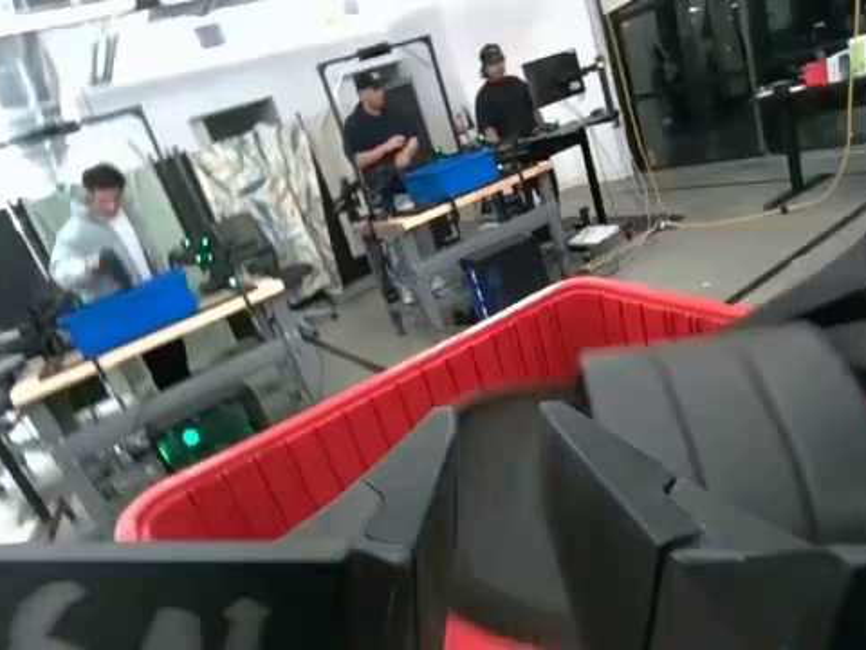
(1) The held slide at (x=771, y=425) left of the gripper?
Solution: No
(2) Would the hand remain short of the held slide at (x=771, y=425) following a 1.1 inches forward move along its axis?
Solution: Yes
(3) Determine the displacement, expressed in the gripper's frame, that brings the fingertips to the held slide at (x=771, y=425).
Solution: Right by 3.0 inches, down by 0.9 inches and forward by 1.7 inches
